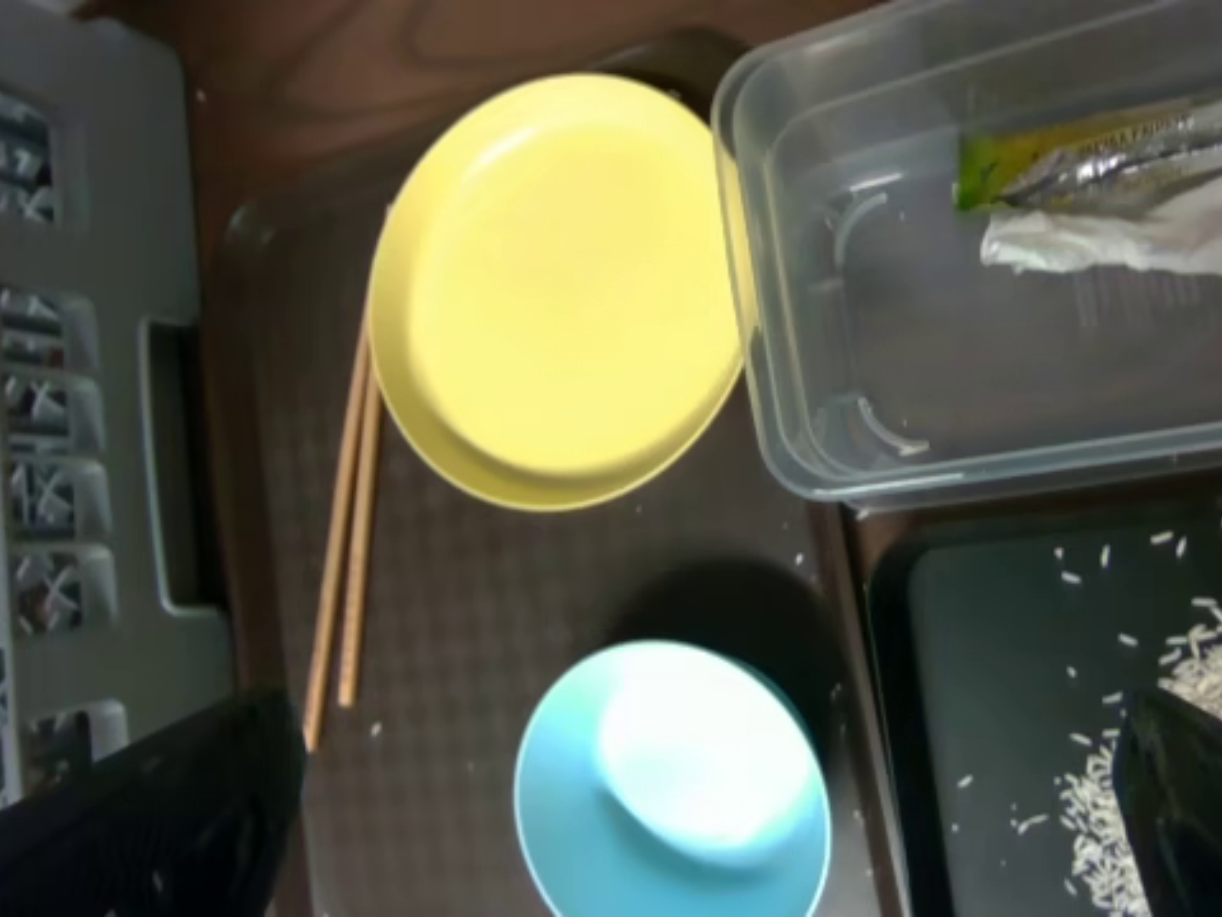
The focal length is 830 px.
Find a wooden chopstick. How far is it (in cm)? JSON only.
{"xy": [362, 355], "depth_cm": 39.6}
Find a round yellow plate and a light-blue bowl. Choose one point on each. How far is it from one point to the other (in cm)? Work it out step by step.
Round yellow plate: at (548, 301), depth: about 37.0 cm
Light-blue bowl: at (668, 778), depth: about 33.8 cm
Offset in the image plane: about 20.8 cm
Depth offset = 37.0 - 33.8 = 3.2 cm
Straight-line distance = sqrt(offset in the image plane^2 + depth offset^2) = sqrt(20.8^2 + 3.2^2) = 21.0 cm
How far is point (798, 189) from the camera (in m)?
0.304
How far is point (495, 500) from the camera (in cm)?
35.3
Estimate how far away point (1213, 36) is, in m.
0.278
